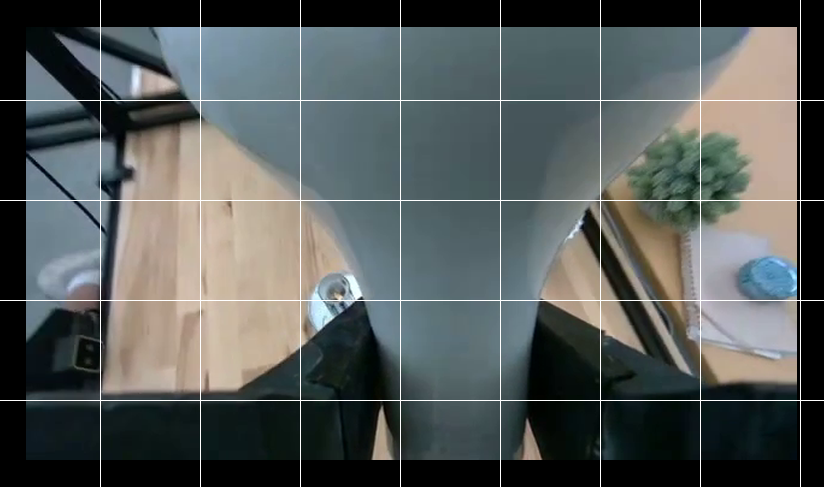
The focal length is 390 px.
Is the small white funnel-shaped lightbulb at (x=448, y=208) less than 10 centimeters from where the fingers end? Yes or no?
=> yes
